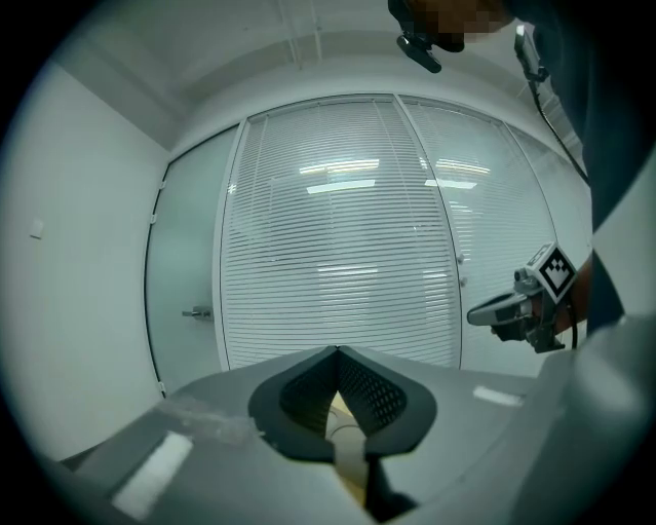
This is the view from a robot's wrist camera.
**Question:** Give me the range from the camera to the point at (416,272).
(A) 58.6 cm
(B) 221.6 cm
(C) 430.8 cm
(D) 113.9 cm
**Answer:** A

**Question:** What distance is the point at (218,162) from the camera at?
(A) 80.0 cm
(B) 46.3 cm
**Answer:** A

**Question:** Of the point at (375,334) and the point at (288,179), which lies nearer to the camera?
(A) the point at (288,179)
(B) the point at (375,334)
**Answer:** B

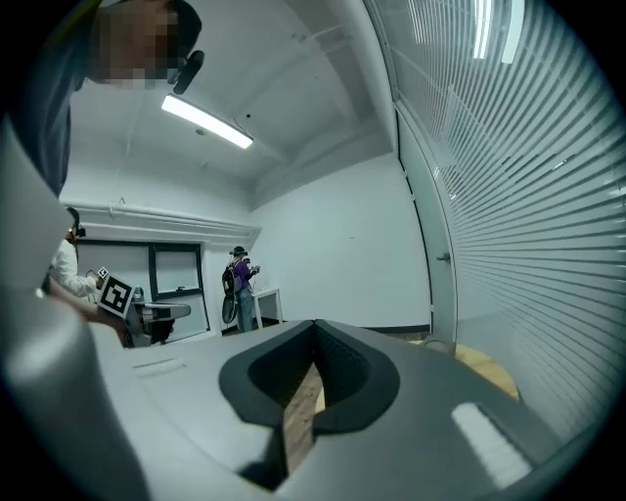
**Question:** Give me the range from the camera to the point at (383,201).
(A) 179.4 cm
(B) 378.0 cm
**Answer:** A

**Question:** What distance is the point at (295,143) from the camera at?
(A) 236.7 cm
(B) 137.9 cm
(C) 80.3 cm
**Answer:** A

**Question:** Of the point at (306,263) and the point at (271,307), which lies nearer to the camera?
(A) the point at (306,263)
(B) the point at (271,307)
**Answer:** A

